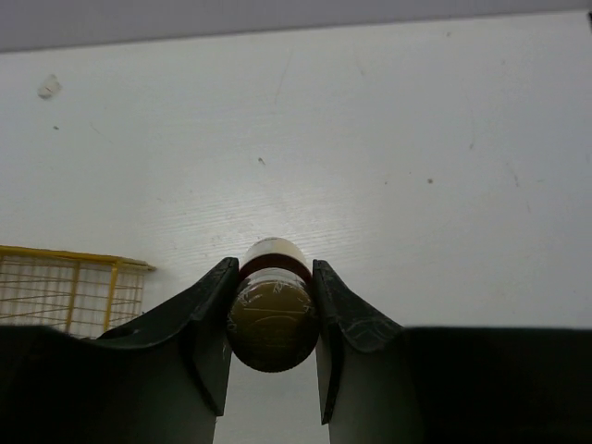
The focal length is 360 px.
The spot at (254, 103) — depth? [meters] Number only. 0.443
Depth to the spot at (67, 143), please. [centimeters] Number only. 41.9
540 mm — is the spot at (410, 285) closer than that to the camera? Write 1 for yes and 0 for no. 1
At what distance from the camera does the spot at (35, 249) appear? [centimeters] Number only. 39.5
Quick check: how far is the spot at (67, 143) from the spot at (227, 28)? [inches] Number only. 9.3
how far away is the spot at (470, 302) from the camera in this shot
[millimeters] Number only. 423
